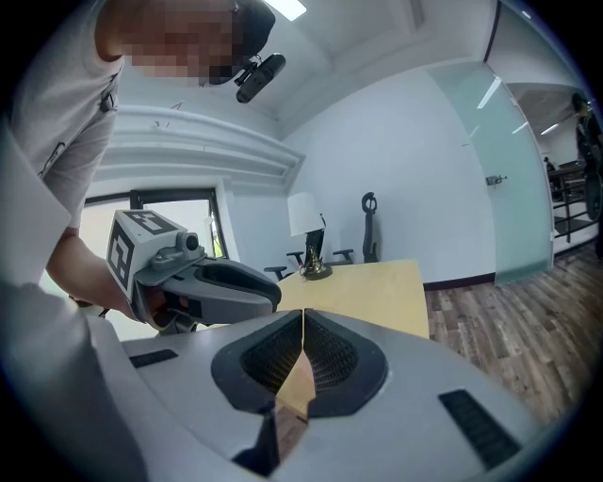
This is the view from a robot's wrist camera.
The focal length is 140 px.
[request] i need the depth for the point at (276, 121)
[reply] approx. 2.173 meters
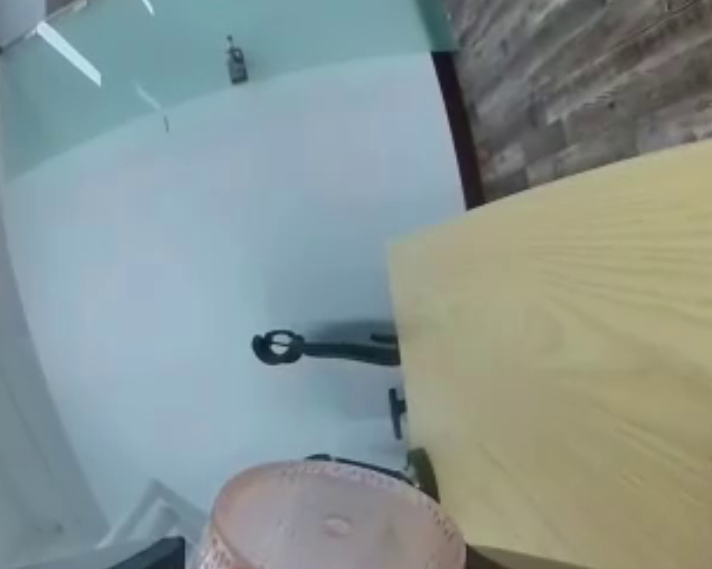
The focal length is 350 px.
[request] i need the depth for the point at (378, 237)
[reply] approx. 1.696 meters
